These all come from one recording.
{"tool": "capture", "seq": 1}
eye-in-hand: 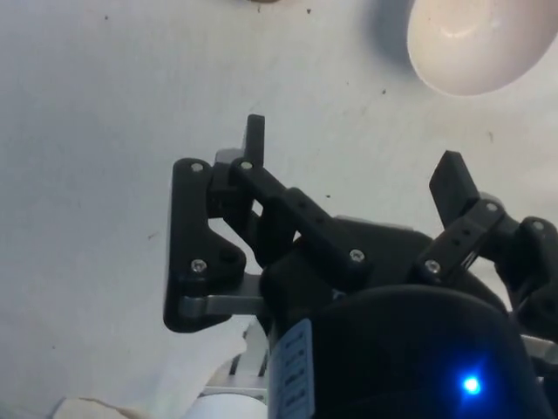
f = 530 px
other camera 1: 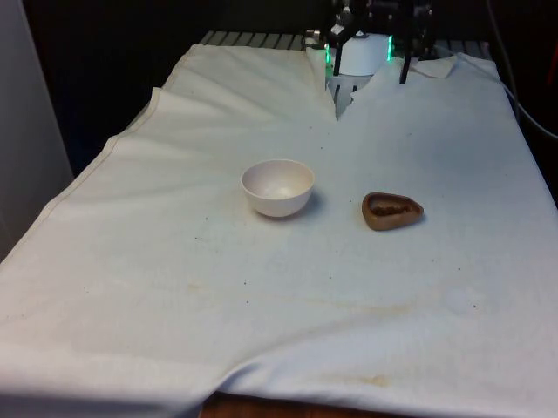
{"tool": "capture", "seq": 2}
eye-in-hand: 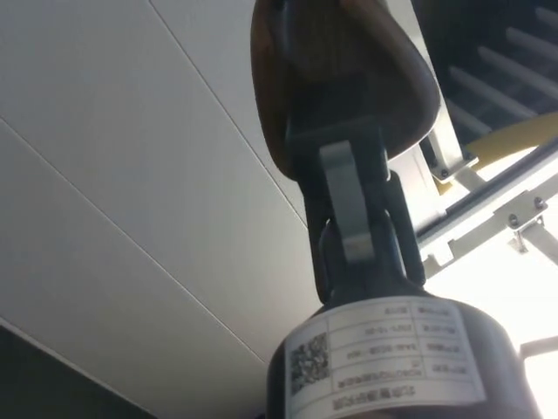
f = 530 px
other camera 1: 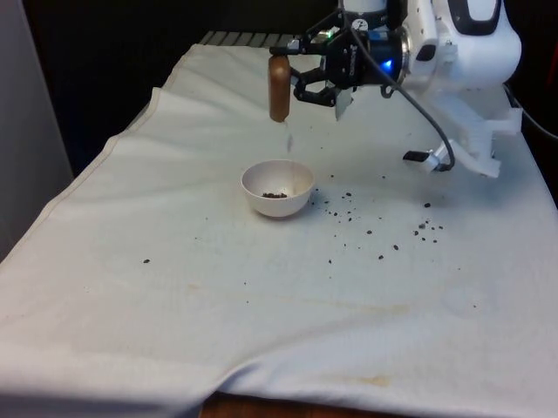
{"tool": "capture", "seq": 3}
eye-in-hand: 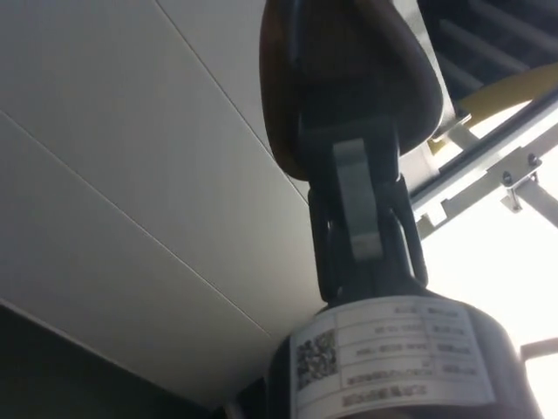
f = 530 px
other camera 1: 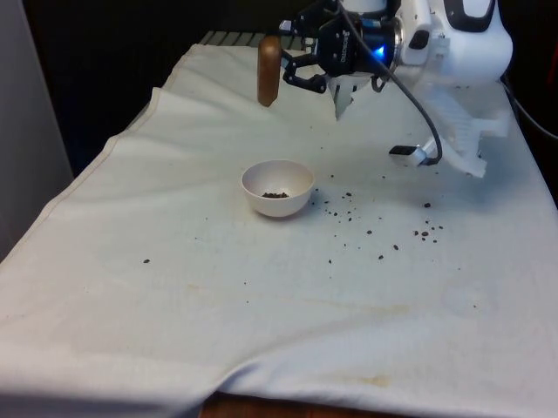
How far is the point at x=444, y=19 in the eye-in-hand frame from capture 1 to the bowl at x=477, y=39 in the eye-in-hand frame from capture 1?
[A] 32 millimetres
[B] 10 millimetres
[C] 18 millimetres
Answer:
A
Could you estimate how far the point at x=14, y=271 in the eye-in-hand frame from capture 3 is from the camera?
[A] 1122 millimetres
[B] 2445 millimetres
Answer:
A
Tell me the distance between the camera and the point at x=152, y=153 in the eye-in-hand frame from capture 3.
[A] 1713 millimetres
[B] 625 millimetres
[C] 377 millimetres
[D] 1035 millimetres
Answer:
D
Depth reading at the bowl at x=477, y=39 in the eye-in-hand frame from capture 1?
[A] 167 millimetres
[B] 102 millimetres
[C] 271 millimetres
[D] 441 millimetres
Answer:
D
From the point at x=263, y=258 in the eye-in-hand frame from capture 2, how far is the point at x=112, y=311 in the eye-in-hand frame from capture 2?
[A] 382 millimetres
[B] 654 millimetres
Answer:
A
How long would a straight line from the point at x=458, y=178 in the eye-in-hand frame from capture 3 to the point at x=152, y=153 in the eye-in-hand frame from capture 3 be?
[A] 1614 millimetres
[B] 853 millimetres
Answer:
B
